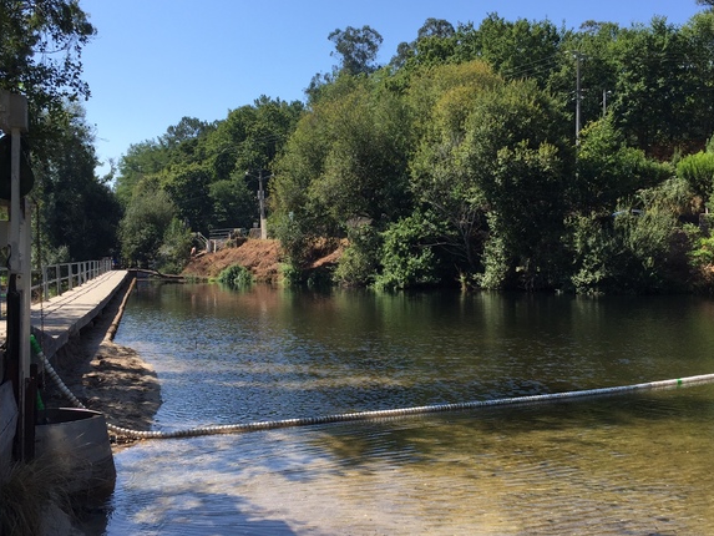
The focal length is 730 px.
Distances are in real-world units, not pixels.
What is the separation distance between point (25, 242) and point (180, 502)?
9.09 ft

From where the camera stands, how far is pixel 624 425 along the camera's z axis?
32.5 feet

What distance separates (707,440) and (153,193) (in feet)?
249

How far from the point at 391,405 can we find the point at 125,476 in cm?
468

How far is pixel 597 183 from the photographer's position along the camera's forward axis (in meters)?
38.1

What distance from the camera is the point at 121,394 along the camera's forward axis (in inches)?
459

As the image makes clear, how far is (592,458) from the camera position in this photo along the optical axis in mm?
8313

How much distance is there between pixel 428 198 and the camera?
40.8 m

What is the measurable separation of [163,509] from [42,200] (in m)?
57.1

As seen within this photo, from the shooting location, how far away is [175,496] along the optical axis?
7103mm

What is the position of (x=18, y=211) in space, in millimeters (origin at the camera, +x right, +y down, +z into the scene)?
(-2855, -477, 6235)

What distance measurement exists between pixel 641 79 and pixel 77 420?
57.8 metres

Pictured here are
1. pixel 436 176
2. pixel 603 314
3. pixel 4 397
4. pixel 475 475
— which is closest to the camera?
pixel 4 397

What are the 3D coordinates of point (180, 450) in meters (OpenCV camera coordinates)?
(-2.15, 2.22, 8.89)

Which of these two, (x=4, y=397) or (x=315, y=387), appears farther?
(x=315, y=387)

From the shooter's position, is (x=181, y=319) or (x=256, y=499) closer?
(x=256, y=499)

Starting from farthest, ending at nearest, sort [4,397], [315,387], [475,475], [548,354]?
[548,354] > [315,387] > [475,475] > [4,397]

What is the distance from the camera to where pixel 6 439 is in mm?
5646

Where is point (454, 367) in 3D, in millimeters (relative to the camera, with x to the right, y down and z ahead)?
(2005, 2042, 14975)

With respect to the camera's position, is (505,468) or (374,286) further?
(374,286)

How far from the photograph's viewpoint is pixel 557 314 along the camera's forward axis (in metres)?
25.4

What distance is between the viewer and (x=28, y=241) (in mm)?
6492

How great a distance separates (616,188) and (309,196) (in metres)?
19.6
